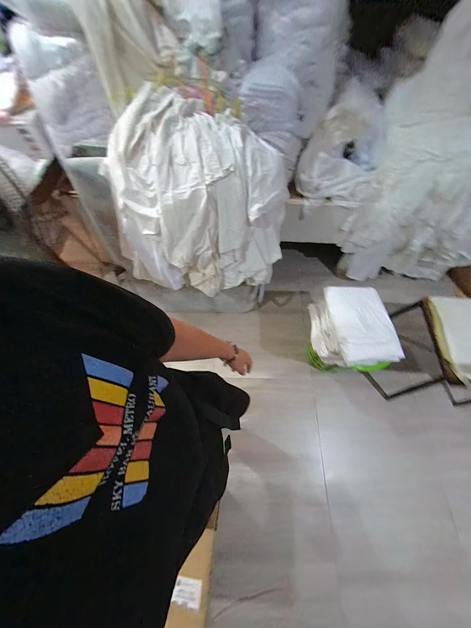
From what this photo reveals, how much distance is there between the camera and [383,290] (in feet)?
5.58

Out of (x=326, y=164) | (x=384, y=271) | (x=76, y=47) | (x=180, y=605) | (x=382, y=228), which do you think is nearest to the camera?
(x=180, y=605)

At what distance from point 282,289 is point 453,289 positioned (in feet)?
3.79

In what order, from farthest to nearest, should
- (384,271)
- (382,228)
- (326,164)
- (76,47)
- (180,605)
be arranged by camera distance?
1. (384,271)
2. (382,228)
3. (326,164)
4. (76,47)
5. (180,605)

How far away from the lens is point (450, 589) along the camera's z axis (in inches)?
39.58

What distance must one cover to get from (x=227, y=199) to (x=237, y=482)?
4.360 feet

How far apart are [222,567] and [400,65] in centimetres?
276.1

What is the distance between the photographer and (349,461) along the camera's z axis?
117.9cm

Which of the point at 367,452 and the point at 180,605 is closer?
the point at 180,605

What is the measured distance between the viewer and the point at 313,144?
1.08 meters

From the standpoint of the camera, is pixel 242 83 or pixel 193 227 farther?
pixel 242 83

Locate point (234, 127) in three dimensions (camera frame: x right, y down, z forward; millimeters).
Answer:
(-4, -641, 762)

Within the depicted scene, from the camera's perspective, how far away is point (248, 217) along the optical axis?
0.81m

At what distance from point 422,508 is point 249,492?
0.87 meters

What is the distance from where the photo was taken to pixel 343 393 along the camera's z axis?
134.2cm

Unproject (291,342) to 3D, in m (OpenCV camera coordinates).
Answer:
(0.375, 0.188, 1.481)

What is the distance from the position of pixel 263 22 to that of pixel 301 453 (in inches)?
79.10

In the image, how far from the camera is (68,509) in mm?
130

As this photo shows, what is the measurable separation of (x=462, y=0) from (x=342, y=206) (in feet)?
3.01

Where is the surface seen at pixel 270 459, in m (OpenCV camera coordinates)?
(0.190, 0.787, 1.202)

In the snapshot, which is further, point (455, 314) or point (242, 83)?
point (455, 314)

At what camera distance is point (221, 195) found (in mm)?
751

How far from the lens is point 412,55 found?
121.7cm
